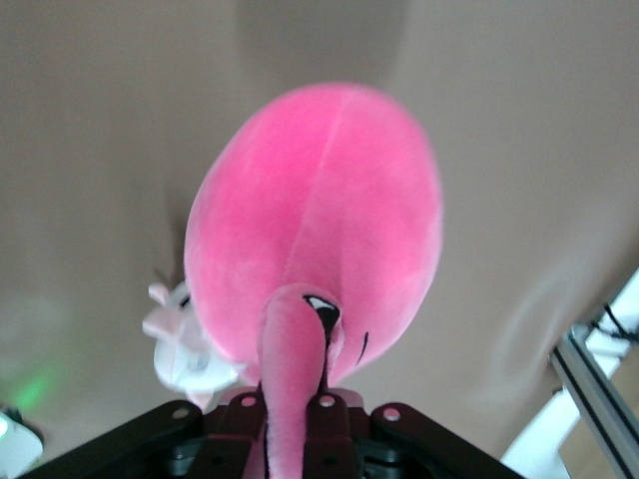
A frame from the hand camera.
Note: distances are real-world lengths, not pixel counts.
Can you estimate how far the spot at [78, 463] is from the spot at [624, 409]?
0.561 meters

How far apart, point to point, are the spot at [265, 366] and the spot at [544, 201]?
0.435 meters

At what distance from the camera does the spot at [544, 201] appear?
0.451 meters

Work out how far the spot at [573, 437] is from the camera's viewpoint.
0.651 meters

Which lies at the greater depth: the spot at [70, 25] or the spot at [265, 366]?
The spot at [70, 25]

